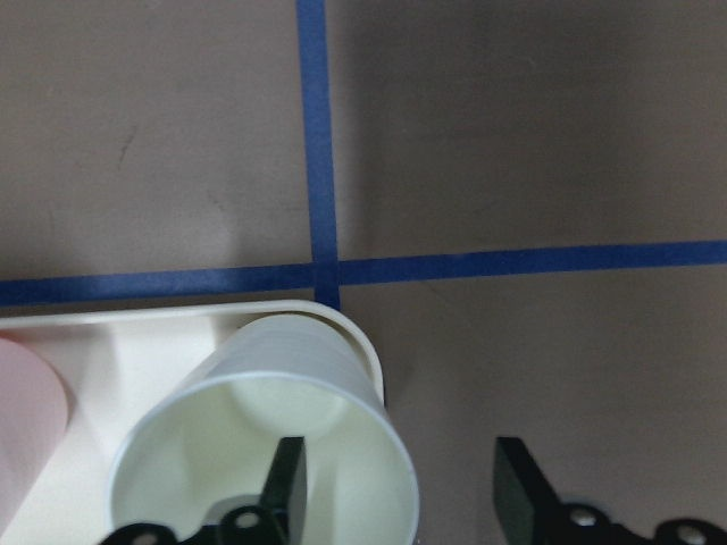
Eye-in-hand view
Please report the distance between the lens and the point at (x=600, y=145). No need to be exact. Don't use digits.
Answer:
eight inches
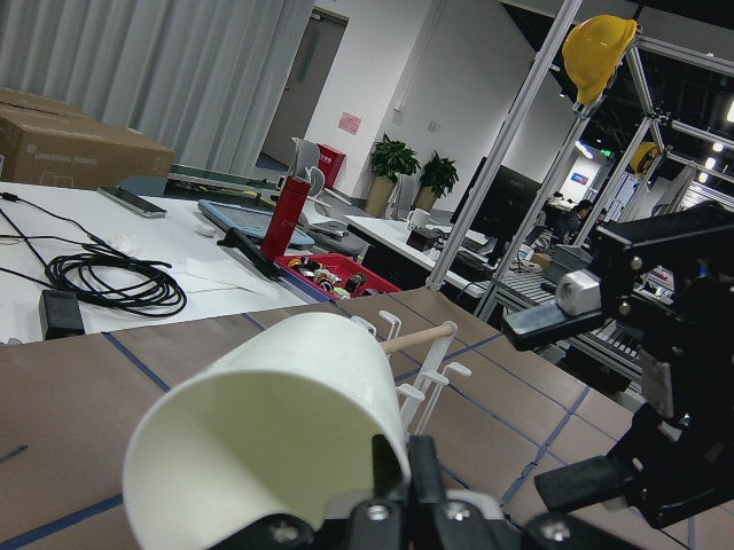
Please report the distance between the lens and the point at (x=254, y=234). No need to be exact. Don't use digits.
Answer:
fifty-five inches
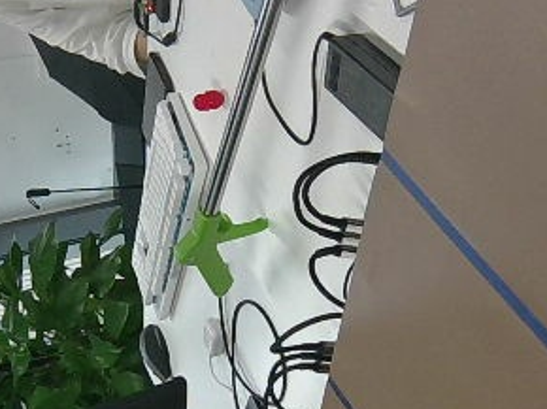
Please report the distance between the lens and the point at (x=281, y=42). No need to be exact. Don't use digits.
Answer:
thirty-five inches
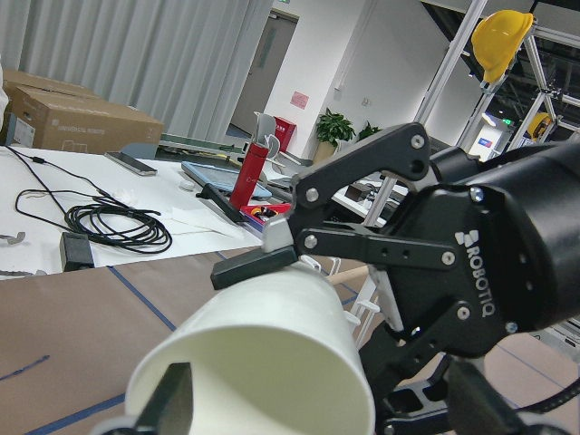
Please report the distance between the lens and the point at (x=348, y=240). No need to be exact. Don't use digits.
Answer:
seven inches
